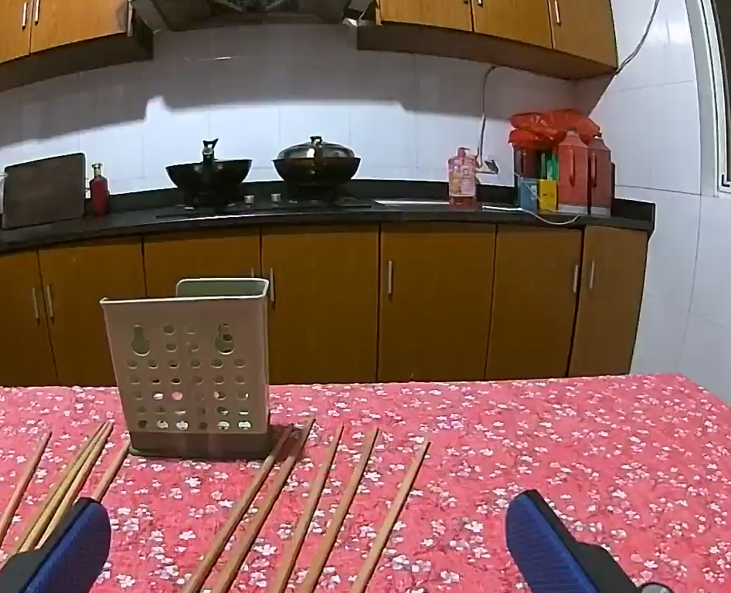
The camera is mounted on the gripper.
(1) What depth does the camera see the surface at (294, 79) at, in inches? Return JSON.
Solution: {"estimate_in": 75.1}
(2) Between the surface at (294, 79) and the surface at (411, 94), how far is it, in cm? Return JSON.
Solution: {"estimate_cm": 52.0}
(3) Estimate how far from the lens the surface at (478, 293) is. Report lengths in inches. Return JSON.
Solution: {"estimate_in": 65.2}
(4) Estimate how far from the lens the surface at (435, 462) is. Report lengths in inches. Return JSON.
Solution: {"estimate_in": 15.4}
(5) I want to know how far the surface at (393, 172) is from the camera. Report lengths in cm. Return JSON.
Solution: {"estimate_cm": 207.8}
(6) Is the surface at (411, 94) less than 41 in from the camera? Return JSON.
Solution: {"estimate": false}
